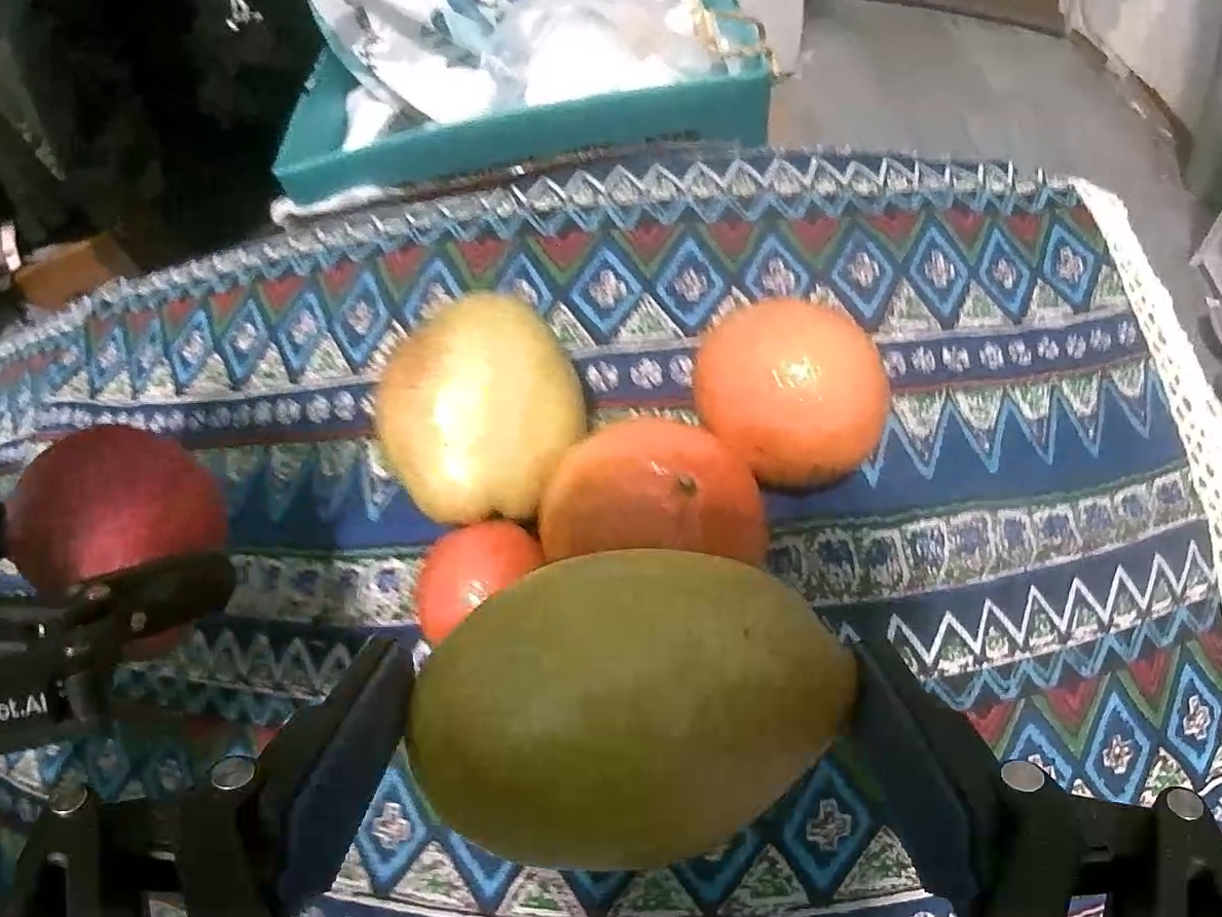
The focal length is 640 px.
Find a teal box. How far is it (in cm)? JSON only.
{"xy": [532, 123], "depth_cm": 36.1}
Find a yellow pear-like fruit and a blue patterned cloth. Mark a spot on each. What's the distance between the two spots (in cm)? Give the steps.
Yellow pear-like fruit: pixel (481, 406), depth ≈ 18.6 cm
Blue patterned cloth: pixel (1015, 535), depth ≈ 19.9 cm
Offset across the image ≈ 18.9 cm
Depth offset = 19.9 − 18.6 = 1.3 cm
Total distance = √(offset across the image² + depth offset²) = √(18.9² + 1.3²) = 18.9 cm
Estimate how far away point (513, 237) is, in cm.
26.2
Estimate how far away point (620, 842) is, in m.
0.093
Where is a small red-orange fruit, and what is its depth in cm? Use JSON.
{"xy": [476, 571], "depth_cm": 18.2}
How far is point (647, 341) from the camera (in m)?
0.247
